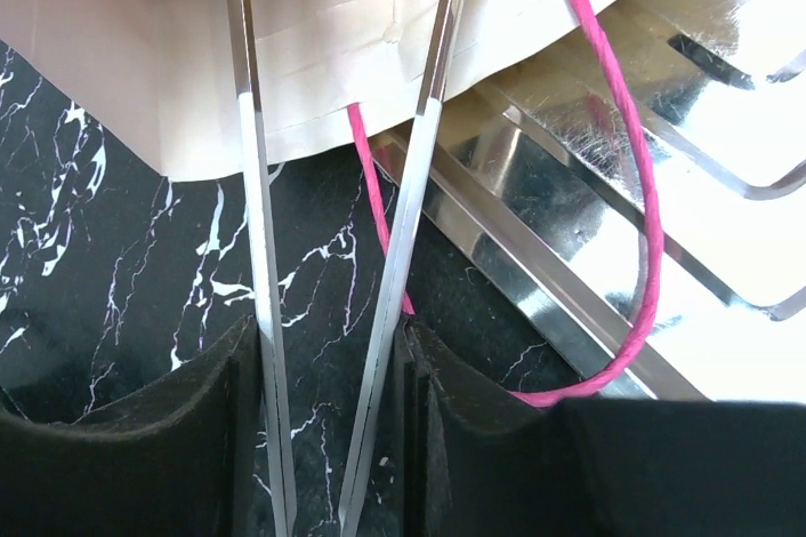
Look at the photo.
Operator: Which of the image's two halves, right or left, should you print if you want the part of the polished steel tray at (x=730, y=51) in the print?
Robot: Right.
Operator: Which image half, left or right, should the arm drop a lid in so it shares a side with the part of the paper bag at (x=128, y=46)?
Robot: Left.
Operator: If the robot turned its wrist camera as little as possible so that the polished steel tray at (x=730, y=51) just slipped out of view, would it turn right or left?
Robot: Left.
